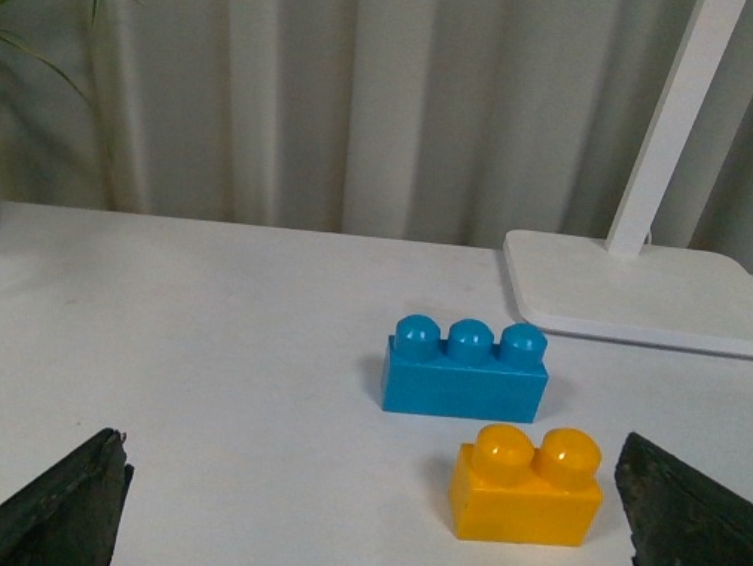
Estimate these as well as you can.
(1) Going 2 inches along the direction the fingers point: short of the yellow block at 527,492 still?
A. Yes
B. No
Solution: A. Yes
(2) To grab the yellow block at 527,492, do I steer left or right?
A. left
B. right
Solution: B. right
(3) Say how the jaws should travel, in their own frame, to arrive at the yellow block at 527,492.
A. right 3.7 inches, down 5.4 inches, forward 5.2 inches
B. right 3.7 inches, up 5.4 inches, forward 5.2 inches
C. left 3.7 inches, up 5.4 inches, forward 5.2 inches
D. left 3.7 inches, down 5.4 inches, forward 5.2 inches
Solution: A. right 3.7 inches, down 5.4 inches, forward 5.2 inches
